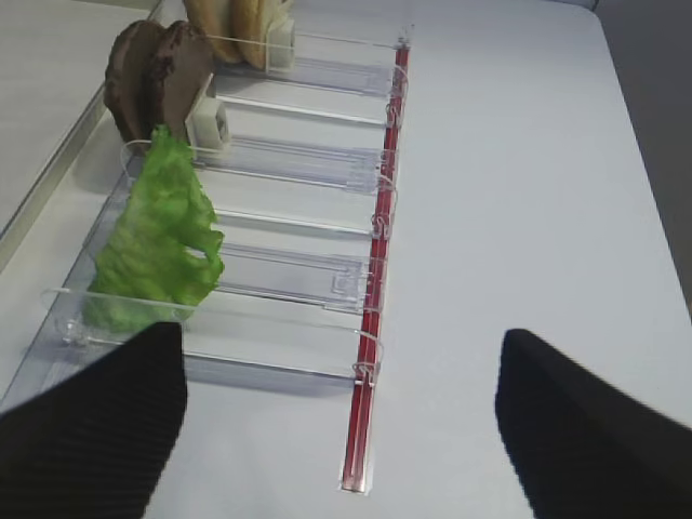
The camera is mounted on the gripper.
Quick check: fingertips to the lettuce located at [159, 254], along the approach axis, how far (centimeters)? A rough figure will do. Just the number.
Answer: 15
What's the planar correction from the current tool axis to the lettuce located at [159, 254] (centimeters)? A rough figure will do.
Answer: left: 10, then down: 4
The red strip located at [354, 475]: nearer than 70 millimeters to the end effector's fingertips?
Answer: Nope.
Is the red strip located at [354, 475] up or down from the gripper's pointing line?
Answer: down
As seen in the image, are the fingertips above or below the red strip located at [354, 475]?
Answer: Above.
